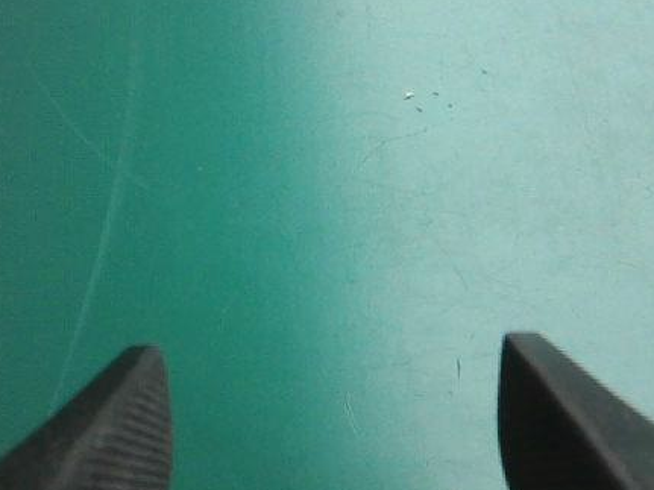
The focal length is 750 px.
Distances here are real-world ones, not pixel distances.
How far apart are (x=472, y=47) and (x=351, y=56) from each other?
0.221 feet

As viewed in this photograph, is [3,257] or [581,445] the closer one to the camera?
[581,445]

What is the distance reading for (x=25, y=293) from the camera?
383 millimetres

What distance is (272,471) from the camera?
0.345 meters

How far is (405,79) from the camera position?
1.337ft

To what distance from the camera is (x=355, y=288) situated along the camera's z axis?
14.56 inches

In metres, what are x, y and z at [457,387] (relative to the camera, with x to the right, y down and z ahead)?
(0.060, 0.065, 0.350)

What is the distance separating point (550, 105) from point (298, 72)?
0.452 feet

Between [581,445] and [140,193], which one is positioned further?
[140,193]

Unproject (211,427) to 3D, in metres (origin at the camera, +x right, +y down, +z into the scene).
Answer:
(-0.053, 0.084, 0.353)

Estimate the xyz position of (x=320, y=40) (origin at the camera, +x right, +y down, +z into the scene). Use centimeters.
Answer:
(-0.3, -11.7, 42.1)

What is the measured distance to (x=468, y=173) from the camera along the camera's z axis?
38.5cm

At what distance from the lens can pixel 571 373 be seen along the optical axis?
102 mm

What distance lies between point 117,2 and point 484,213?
250 mm

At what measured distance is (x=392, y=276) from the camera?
37.0 cm

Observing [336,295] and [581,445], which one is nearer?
[581,445]

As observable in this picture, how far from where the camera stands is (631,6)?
41.1 centimetres

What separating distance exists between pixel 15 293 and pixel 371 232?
0.182m

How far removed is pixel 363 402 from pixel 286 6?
0.755 feet

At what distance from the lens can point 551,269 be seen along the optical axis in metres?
0.365

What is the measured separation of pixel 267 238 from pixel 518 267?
125 millimetres
